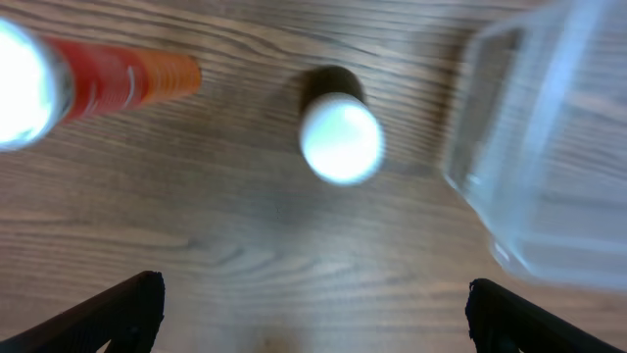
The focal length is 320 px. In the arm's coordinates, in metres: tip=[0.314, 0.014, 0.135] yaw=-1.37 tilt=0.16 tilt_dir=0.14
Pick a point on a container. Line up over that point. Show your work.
Container: pixel (536, 157)
Spot straight below the gripper: (312, 167)
Offset right in the picture ≈ 0.160 m
Offset up in the picture ≈ 0.009 m
Picture right, in the arm's axes = (cos(yaw), sin(yaw)) = (cos(-1.37), sin(-1.37)) = (0.199, -0.980)
Picture up, in the arm's axes = (-sin(yaw), cos(yaw)) = (0.980, 0.199)
Move = offset right × picture right + offset up × picture up = 0.160 × (0.199, -0.980) + 0.009 × (0.980, 0.199) = (0.041, -0.155) m
Goal = tip + move = (0.314, 0.014) + (0.041, -0.155) = (0.355, -0.141) m
Length of the move = √(0.041² + (-0.155)²) = 0.160 m
Lined up before the move (within 0.02 m)? 0.160 ≥ 0.02, so no
